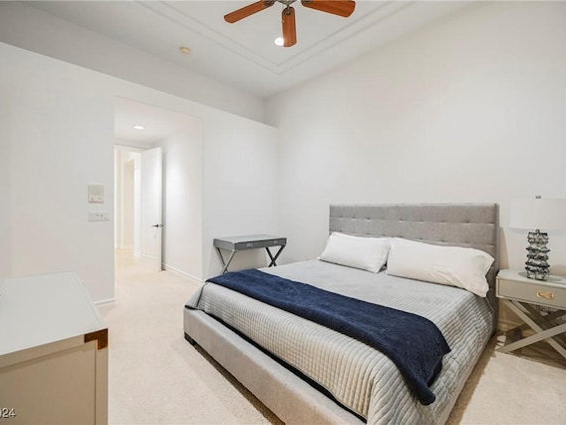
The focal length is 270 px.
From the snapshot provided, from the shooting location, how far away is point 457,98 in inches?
111

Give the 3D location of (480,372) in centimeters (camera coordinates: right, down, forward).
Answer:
(141, 114, 199)

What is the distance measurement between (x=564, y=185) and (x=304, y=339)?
8.26ft

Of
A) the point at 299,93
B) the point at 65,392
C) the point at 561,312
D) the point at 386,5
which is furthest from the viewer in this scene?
the point at 299,93

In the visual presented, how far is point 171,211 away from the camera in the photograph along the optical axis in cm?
465

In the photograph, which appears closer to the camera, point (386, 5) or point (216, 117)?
point (386, 5)

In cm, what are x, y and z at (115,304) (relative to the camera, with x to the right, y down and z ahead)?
(-190, 104, 308)

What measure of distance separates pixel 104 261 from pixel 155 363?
4.86ft

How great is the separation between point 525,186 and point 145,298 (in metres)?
4.17

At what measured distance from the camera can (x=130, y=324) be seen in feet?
8.74

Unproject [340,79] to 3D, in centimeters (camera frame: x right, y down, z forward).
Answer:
(79, -185, 383)

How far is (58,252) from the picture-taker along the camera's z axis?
265cm

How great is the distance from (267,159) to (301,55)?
5.35 feet

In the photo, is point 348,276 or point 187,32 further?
point 187,32

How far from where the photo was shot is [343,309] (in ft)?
5.48

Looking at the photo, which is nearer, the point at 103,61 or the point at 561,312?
the point at 561,312

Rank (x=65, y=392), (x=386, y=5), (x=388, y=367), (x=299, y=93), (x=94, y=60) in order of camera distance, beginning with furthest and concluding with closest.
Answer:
(x=299, y=93) > (x=94, y=60) > (x=386, y=5) > (x=388, y=367) > (x=65, y=392)

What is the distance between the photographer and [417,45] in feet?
10.1

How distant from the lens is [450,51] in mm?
2865

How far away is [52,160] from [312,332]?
287cm

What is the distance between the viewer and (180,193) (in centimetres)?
438

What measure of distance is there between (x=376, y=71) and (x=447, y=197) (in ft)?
5.83

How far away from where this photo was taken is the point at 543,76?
7.82 feet
